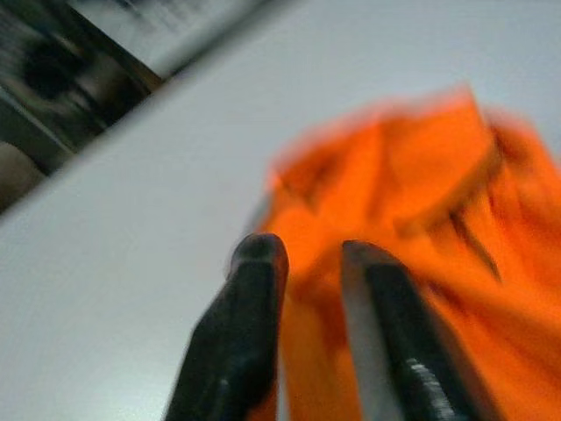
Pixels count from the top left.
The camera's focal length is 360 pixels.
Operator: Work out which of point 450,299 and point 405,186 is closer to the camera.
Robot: Point 450,299 sits closer.
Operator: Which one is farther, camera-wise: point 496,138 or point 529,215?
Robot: Point 496,138.
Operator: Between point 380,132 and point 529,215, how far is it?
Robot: Estimated: 9.5 centimetres.
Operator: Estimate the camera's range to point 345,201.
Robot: Approximately 21.1 centimetres.
